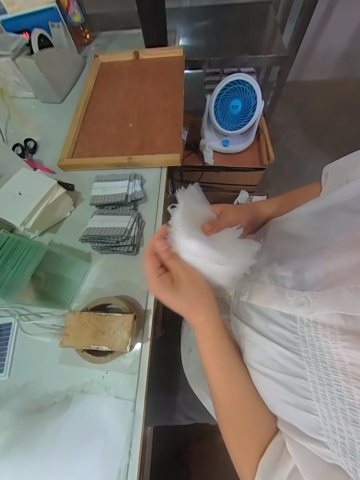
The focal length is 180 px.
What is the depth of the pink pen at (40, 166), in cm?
45.5
